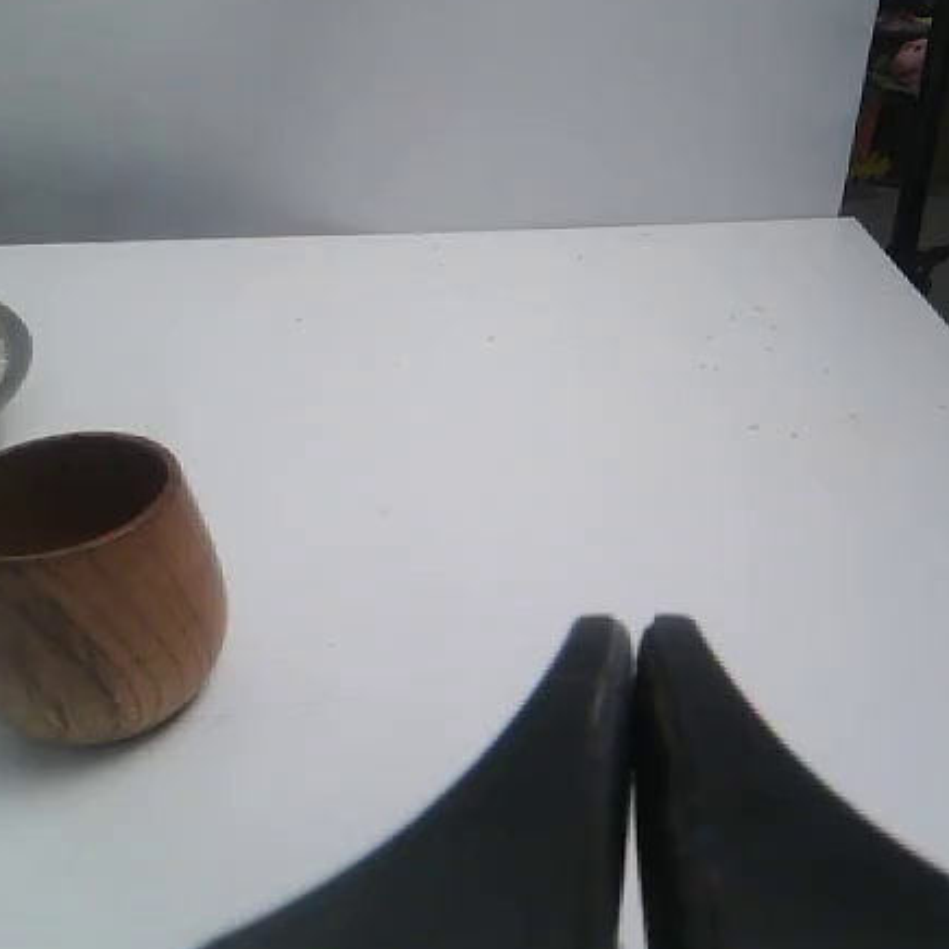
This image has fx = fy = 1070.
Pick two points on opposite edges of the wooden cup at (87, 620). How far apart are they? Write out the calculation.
Actual span ~ 9.5 cm
Edge pixels: (46, 437), (116, 743)
Span in the image = sqrt((116 - 46)**2 + (743 - 437)**2) = 314 px
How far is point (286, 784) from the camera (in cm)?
32.3
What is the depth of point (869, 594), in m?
0.403
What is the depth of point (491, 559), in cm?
41.4
